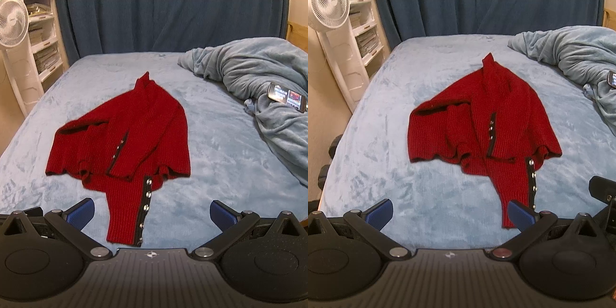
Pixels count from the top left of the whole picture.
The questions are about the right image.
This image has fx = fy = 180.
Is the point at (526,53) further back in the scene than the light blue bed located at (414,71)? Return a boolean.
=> True
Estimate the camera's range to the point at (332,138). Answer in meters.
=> Roughly 0.886 m
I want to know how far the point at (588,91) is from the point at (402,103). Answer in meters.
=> Roughly 0.631 m
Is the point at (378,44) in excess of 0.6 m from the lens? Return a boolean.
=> True
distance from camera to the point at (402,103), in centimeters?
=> Roughly 44.5 cm
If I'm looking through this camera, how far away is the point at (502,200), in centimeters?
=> Roughly 27.5 cm
